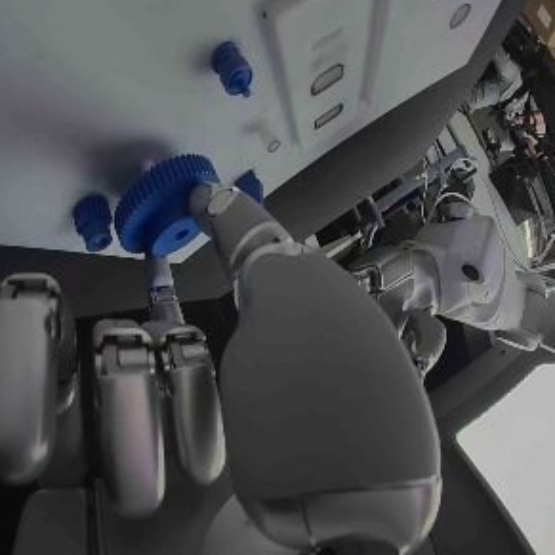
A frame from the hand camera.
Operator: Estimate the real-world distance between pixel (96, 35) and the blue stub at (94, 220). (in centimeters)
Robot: Approx. 7.9cm.
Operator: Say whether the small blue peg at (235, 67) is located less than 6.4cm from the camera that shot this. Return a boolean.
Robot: False
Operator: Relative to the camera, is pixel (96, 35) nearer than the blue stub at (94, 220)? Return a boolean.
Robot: True
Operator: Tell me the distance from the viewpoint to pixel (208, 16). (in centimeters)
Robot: Approx. 7.7cm.
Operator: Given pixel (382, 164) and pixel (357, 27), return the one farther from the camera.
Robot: Pixel (382, 164).
